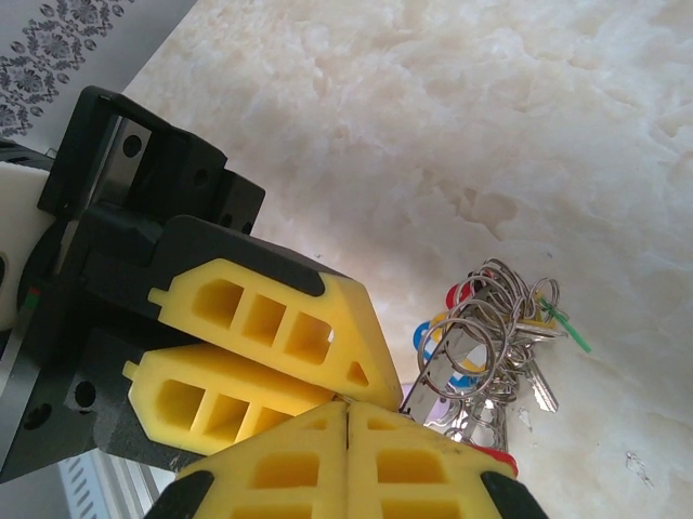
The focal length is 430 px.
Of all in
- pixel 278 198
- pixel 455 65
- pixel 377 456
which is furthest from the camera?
pixel 278 198

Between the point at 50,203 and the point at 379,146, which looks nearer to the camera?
the point at 50,203

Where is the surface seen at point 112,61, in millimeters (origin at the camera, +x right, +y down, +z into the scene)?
(-333, -289, 599)

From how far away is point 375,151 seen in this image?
0.338 meters

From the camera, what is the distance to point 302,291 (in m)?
0.099

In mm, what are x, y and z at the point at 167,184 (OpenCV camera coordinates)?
(-54, -24, 128)

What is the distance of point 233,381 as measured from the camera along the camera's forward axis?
101mm

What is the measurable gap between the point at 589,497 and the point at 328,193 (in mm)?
259

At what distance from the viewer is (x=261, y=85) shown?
0.435 meters

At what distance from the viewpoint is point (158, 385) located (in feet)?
0.329

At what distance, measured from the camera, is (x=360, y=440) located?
73 mm

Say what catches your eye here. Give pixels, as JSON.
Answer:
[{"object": "keyring", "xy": [493, 324]}]

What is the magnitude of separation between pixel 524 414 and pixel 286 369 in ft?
0.589

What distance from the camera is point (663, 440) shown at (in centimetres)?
20.0

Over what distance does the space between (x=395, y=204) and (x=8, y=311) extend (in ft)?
0.795

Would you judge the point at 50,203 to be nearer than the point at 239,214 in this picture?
Yes

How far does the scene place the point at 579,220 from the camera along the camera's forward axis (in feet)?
0.821

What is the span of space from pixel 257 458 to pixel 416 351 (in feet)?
0.676
